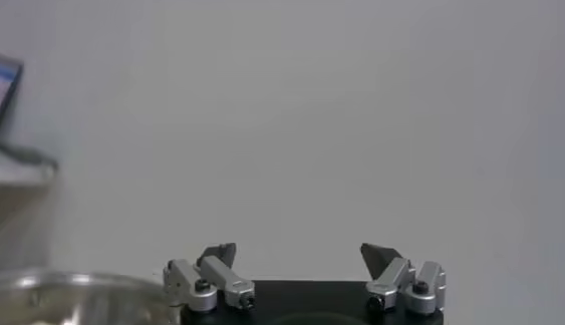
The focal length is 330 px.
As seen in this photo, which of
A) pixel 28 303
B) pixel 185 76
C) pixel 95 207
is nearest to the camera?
pixel 28 303

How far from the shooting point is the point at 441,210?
434 millimetres

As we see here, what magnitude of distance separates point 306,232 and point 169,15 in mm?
510

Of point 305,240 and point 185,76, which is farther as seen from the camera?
point 185,76

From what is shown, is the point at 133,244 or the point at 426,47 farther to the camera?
the point at 133,244

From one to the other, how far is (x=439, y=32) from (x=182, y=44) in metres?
0.46

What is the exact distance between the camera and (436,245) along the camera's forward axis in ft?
1.42

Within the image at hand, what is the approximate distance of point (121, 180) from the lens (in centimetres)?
69.6

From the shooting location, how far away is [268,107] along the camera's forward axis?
55.7 cm

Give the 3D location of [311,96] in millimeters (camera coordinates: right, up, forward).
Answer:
(46, 103, 523)

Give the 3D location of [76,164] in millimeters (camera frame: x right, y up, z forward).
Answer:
(-477, -4, 760)

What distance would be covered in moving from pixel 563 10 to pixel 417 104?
0.20 metres

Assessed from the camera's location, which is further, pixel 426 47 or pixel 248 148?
pixel 248 148

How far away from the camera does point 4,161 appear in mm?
768

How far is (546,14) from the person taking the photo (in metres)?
0.41

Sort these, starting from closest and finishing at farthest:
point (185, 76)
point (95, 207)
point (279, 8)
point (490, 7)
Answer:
1. point (490, 7)
2. point (279, 8)
3. point (185, 76)
4. point (95, 207)

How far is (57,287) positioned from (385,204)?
1.359 feet

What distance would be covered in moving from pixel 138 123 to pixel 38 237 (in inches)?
16.24

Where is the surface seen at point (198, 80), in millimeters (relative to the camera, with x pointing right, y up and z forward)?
(-160, 154, 627)

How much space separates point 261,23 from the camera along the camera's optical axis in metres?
0.57

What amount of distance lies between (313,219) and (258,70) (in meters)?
0.27

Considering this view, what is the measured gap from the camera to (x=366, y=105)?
485 mm

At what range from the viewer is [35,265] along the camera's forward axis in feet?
2.59
